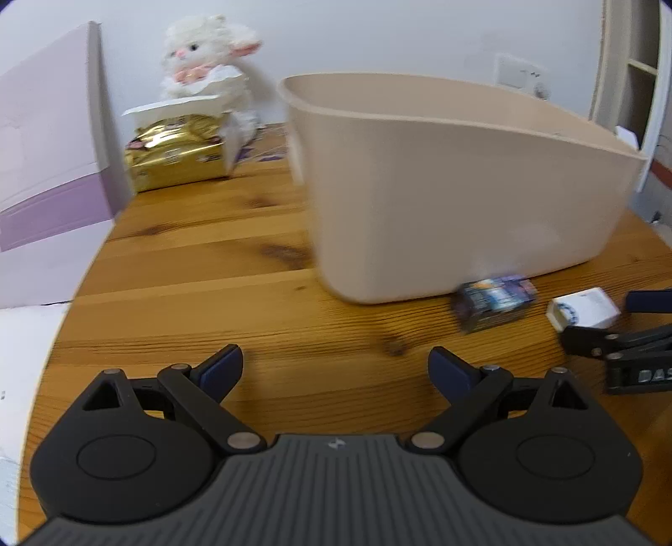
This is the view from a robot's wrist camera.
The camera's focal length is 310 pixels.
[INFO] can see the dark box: yes
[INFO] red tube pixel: not visible
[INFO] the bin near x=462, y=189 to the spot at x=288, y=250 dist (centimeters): 14.8
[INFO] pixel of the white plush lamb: x=206, y=59
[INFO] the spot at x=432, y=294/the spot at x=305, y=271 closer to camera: spot at x=432, y=294
